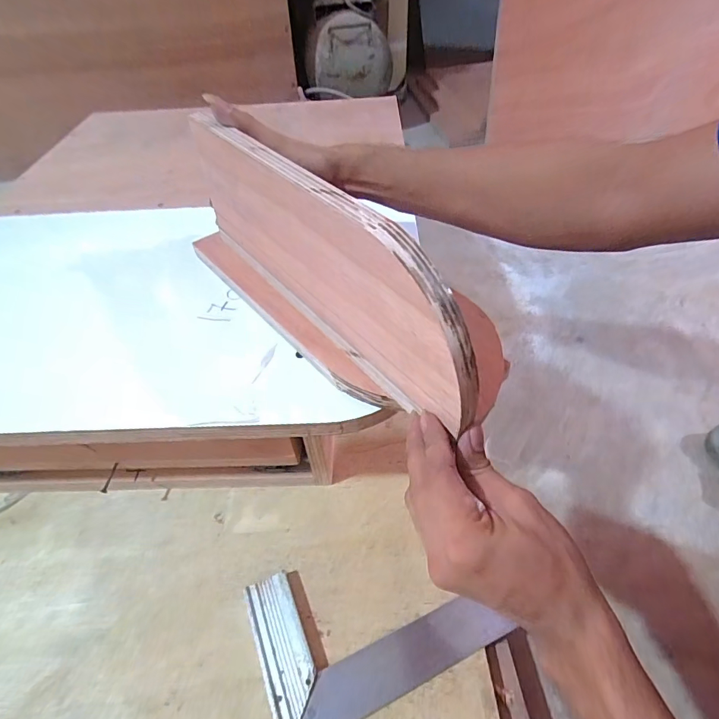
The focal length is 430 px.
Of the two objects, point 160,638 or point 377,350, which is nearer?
point 377,350

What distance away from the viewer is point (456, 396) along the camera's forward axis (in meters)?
0.27

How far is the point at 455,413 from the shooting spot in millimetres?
274

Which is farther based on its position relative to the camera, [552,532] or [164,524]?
[164,524]

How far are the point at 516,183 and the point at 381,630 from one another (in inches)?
16.34

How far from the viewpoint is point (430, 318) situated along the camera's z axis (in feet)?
0.82

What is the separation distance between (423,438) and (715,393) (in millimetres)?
586

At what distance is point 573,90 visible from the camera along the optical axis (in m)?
1.11

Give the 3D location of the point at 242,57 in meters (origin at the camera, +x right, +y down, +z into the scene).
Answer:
(-0.298, -0.767, 1.102)

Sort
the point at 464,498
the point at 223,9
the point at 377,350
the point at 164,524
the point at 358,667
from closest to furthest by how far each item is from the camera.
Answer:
the point at 464,498 → the point at 377,350 → the point at 358,667 → the point at 164,524 → the point at 223,9

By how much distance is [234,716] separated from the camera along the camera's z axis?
1.221ft

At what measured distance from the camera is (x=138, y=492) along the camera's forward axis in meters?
0.52

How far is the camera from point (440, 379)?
0.887 feet

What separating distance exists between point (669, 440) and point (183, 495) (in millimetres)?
637

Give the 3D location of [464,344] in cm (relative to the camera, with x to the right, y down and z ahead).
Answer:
(6.2, -0.9, 25.5)

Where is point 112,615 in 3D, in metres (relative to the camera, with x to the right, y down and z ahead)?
(-0.248, 0.256, 0.434)

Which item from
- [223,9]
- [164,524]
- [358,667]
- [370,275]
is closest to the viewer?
[370,275]

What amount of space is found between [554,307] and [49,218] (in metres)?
0.80

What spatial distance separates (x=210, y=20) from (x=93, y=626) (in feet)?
4.02

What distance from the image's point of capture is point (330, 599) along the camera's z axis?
17.02 inches

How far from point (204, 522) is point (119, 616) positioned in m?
0.11

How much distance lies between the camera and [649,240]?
33.5 centimetres

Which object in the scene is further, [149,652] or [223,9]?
[223,9]
